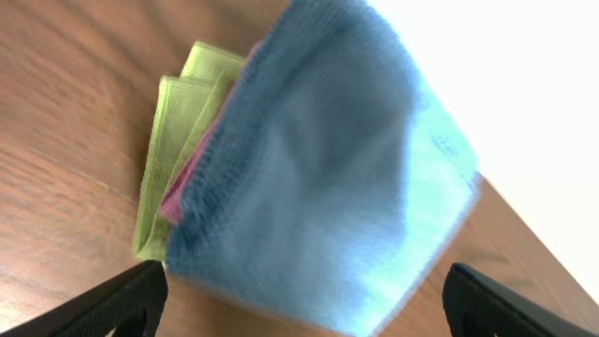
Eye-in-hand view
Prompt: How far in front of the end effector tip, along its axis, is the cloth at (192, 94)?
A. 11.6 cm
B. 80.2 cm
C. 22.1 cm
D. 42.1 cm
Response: A.

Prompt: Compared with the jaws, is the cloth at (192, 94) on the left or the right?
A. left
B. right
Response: A.

